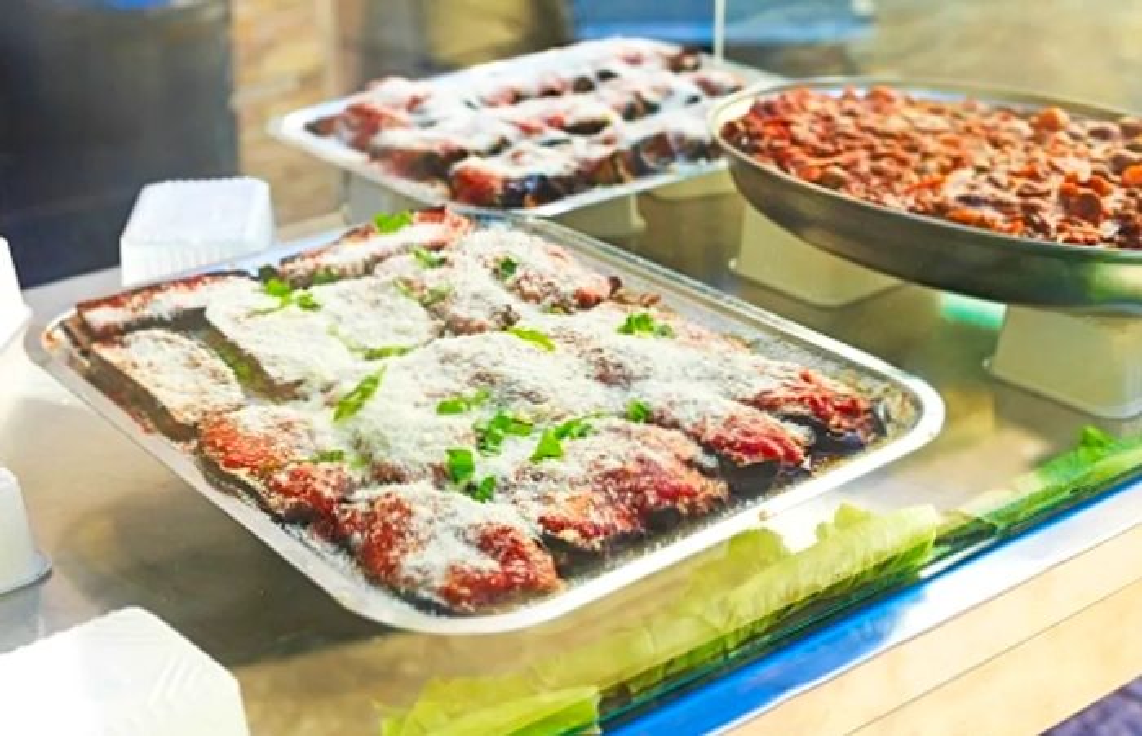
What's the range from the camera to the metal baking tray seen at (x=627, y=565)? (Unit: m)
roughly 1.10 metres
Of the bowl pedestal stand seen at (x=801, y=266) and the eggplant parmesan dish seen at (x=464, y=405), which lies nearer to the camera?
the eggplant parmesan dish
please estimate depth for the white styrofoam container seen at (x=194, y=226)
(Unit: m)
roughly 1.40 metres
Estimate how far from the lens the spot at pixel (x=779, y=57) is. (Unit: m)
roughly 1.88 metres
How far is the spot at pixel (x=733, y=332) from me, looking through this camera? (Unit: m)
roughly 1.29 metres
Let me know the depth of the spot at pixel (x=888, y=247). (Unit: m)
roughly 1.31 metres
